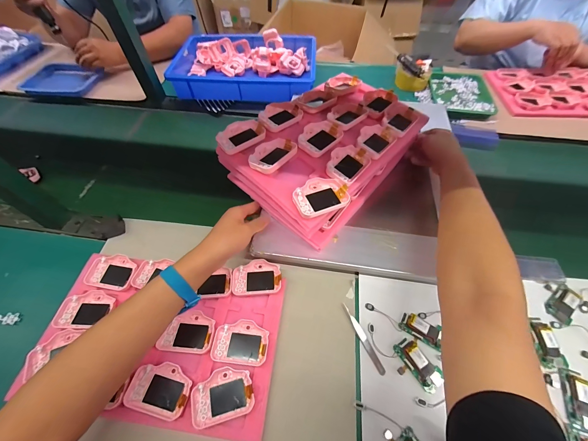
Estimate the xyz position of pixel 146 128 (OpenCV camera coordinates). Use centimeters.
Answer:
(-43.2, -26.8, 73.5)

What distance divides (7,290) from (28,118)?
532mm

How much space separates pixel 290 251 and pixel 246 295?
4.26 inches

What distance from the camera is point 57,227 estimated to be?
538 millimetres

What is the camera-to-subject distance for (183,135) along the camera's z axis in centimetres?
76.0

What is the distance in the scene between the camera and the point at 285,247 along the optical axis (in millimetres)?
450

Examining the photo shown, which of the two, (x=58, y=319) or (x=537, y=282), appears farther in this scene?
(x=537, y=282)

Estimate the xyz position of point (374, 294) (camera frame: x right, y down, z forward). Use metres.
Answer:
(0.142, 0.130, 0.444)

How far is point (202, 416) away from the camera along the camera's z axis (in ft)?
1.121

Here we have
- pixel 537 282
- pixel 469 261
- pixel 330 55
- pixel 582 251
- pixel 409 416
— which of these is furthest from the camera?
pixel 330 55

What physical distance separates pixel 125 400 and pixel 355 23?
1.706m

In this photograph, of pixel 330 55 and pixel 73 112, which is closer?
pixel 73 112

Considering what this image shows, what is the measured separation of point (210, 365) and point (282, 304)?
140 mm

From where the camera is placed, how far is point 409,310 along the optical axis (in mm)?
428

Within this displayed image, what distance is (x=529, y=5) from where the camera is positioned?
0.825 metres

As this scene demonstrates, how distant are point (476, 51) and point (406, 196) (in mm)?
680

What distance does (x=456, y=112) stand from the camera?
2.367 ft

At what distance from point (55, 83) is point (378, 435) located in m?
1.281

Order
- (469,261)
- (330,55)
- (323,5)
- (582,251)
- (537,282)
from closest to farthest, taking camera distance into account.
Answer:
1. (469,261)
2. (537,282)
3. (582,251)
4. (323,5)
5. (330,55)

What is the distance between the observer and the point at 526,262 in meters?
0.454

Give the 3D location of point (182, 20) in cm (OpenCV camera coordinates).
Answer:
(-39.4, -70.3, 88.5)

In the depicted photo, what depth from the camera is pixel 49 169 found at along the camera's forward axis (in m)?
0.639

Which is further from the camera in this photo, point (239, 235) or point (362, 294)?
point (362, 294)
